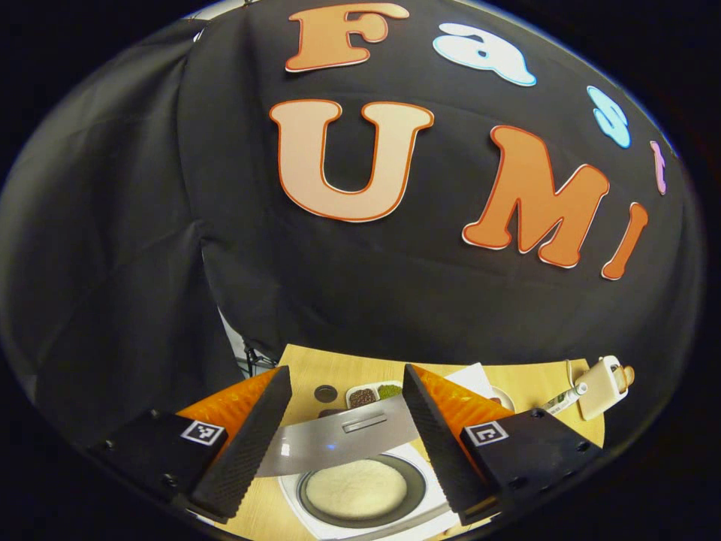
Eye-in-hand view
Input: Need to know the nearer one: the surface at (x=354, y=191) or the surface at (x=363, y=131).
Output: surface at (x=363, y=131)
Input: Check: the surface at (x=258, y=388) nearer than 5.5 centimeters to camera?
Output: No
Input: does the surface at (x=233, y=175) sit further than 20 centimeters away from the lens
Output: Yes
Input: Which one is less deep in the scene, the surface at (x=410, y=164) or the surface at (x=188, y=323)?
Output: surface at (x=410, y=164)
